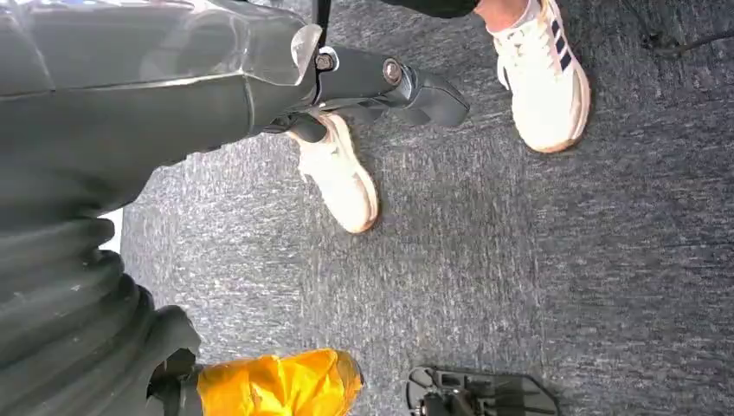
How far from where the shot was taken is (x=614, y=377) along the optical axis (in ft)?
1.586

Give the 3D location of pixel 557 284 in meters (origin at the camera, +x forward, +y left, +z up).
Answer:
(0.527, -0.259, -0.100)

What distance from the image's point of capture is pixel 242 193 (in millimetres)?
904

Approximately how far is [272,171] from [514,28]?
1.891 feet

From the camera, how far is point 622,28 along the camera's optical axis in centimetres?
51.3

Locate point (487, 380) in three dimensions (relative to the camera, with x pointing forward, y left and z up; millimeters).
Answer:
(547, -165, -246)

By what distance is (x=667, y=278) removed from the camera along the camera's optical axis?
0.462 m

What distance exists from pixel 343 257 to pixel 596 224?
0.434 m

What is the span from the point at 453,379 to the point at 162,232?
0.912 m

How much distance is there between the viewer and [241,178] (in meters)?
0.912

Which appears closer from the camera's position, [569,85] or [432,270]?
[569,85]

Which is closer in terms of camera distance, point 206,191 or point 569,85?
point 569,85

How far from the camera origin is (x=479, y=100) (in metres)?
0.613

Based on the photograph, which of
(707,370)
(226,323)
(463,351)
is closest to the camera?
(707,370)

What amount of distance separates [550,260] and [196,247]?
2.790 feet

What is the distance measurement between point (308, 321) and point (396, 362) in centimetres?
20.9

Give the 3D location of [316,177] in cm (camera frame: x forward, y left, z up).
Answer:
(71.1, 11.3, 7.1)

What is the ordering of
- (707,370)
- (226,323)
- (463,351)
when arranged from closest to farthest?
(707,370) → (463,351) → (226,323)

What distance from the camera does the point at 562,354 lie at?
518mm

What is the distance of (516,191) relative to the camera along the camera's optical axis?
1.865ft

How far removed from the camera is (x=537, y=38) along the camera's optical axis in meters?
0.502

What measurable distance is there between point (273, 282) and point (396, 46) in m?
0.552

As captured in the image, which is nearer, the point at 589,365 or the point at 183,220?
the point at 589,365
